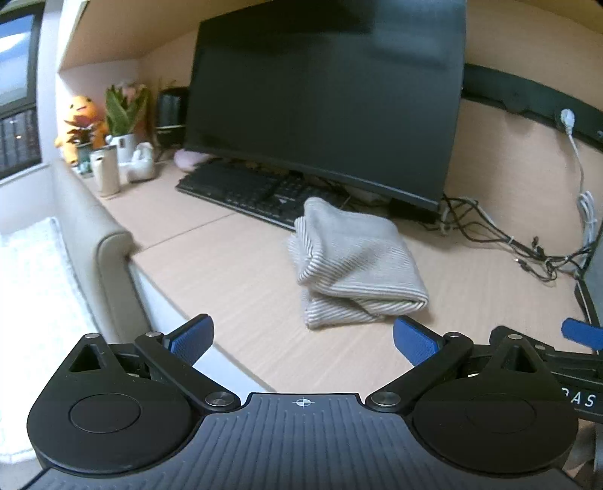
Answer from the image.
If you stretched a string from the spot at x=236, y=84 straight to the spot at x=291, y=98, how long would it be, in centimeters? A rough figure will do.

18

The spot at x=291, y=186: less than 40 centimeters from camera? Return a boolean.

false

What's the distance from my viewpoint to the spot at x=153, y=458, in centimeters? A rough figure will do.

4

